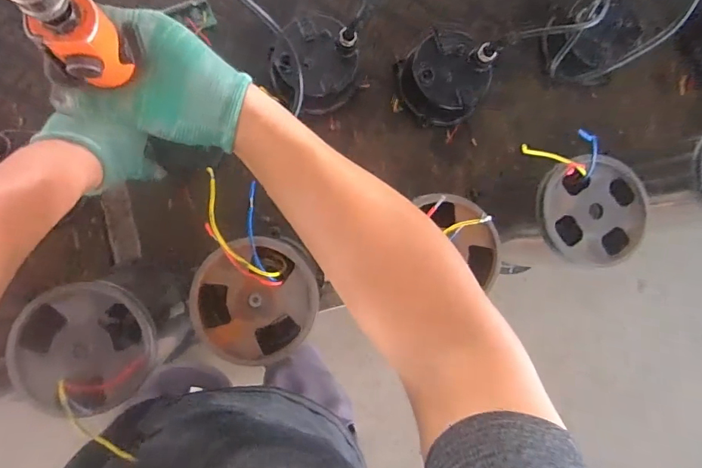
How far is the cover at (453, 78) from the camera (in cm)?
59.6
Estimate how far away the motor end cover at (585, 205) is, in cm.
44.3
